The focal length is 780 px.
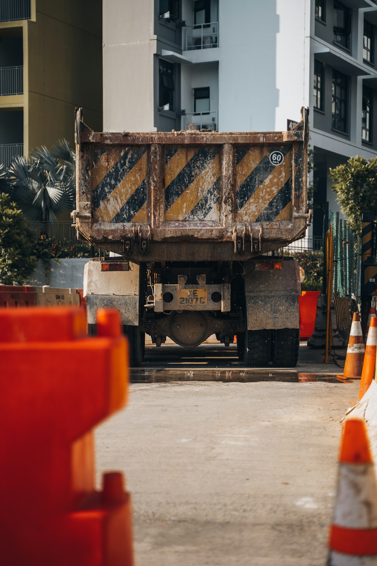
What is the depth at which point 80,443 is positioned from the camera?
8.61 ft

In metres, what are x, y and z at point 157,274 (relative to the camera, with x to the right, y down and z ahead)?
(-0.43, -0.12, 10.67)

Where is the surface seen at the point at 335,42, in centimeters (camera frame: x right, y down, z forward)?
(602, -985, 3181)

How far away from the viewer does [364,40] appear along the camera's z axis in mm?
35188

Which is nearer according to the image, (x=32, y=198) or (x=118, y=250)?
(x=118, y=250)

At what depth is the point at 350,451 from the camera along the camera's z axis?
2.66 metres

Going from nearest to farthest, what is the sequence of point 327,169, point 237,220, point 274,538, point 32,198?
point 274,538, point 237,220, point 32,198, point 327,169

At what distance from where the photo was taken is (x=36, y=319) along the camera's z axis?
2.50m

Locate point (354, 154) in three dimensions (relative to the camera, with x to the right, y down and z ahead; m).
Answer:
(7.30, -5.64, 34.12)

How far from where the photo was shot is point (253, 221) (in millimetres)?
9805

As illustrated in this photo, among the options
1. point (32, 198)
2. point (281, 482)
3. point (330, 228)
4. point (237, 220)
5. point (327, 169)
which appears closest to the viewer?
point (281, 482)

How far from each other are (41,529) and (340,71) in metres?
33.2

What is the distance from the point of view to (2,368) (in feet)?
8.20

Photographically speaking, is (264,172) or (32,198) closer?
(264,172)

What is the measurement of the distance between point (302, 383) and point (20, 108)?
2491cm

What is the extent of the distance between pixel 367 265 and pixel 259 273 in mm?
3733

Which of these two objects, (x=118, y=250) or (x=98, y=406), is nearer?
(x=98, y=406)

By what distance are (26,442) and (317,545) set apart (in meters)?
1.52

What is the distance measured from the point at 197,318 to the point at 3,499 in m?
8.31

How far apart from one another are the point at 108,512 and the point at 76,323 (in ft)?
2.01

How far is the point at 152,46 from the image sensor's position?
30.6m

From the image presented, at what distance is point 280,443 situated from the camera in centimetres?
546

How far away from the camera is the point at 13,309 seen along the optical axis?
8.64ft
